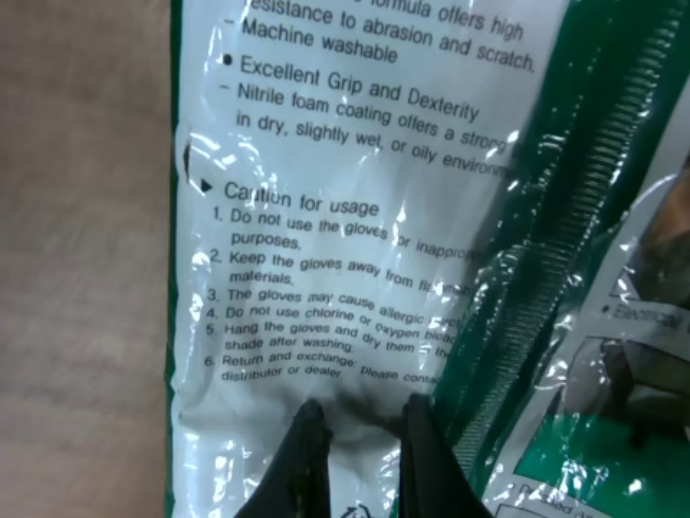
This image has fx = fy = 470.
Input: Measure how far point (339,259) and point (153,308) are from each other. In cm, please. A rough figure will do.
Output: 4 cm
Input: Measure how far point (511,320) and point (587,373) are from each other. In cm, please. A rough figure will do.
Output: 2 cm
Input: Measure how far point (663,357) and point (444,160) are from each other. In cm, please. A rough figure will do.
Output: 6 cm
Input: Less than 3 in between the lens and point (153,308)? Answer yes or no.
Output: no
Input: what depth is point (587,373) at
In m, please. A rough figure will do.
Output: 0.09 m
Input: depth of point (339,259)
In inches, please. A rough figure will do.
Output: 3 in
